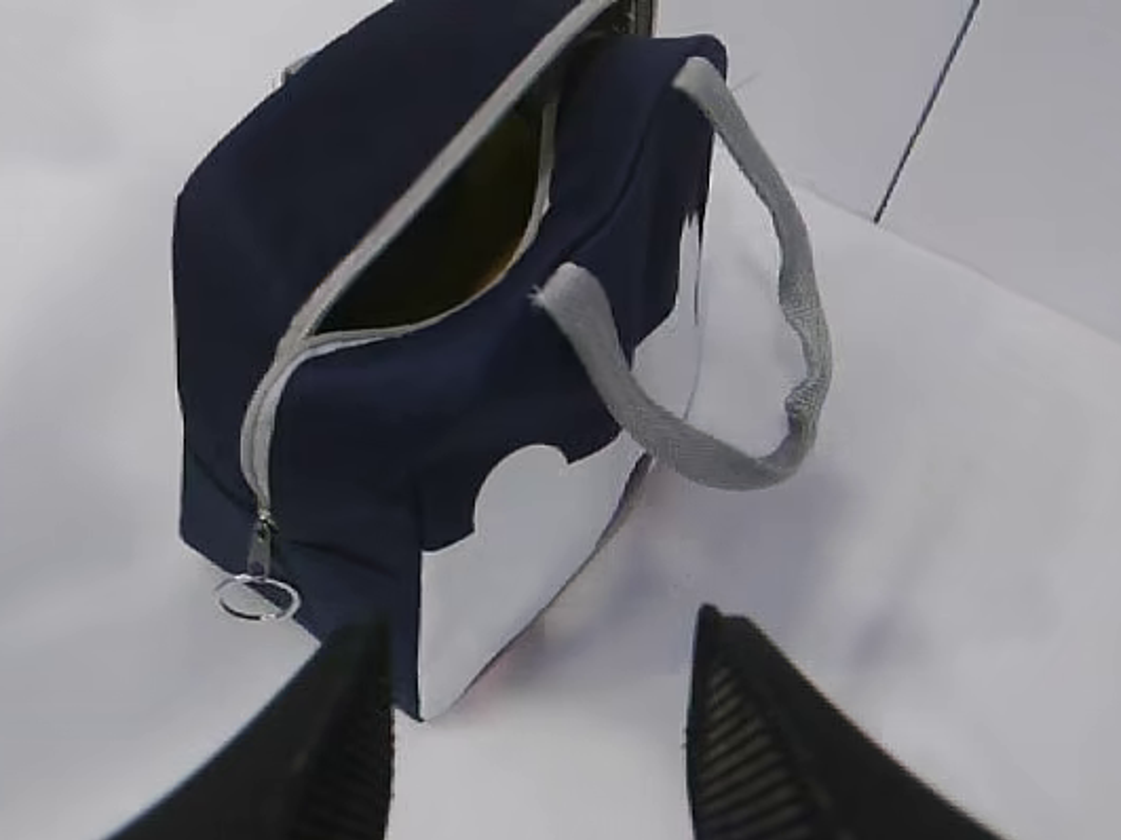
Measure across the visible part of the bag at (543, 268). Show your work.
True span ≈ 25.6 cm
Opposite edges: (182, 514), (748, 130)
Apparent span = √((748 − 182)² + (514 − 130)²) = 684 px
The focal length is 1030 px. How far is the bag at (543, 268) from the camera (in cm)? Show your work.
Distance from the camera = focal length × true span / apparent span = 1030 × 25.6 / 684 = 38.5 cm
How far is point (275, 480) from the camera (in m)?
0.31
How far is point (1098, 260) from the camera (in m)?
0.59
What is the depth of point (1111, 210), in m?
0.57
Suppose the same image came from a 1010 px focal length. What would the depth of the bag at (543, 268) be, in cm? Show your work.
Distance from the camera = focal length × true span / apparent span = 1010 × 25.6 / 684 = 37.8 cm
